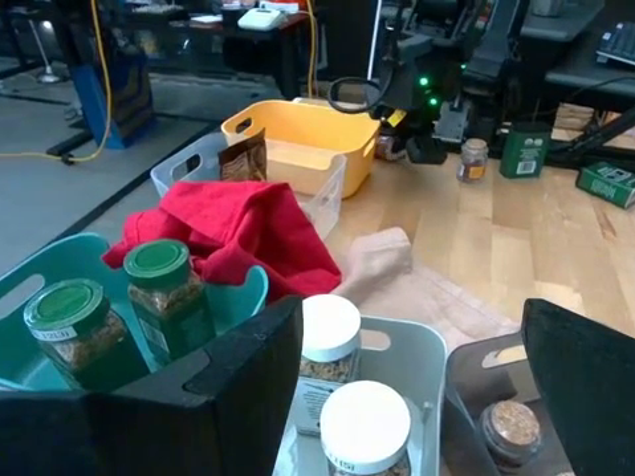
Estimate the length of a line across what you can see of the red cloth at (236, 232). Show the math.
Physical span: about 19.6 cm
Opposite edges: (139, 212), (328, 252)
Span in the image = sqrt((328 - 139)^2 + (252 - 212)^2) = 193 px
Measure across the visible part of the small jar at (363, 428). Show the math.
Physical span: about 4.3 cm
Opposite edges: (322, 428), (410, 428)
Span in the image = 410 - 322 = 88 px
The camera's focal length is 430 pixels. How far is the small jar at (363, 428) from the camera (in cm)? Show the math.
Depth = focal length * physical span / span in the image = 430 * 4.3 / 88 = 21.0 cm
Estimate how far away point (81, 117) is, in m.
3.219
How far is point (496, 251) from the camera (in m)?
0.537
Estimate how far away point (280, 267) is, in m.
0.438
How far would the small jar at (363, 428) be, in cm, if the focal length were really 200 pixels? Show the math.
Depth = focal length * physical span / span in the image = 200 * 4.3 / 88 = 9.8 cm
